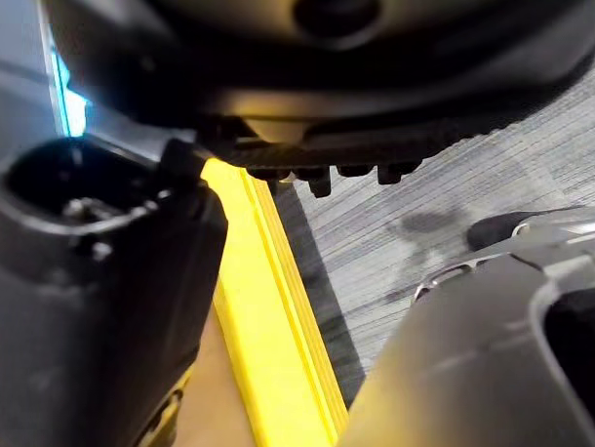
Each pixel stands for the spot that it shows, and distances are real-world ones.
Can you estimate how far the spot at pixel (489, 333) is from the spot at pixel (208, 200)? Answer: 8.7 cm
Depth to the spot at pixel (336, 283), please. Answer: 71.9 cm
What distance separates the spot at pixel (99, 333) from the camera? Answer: 4.8 cm
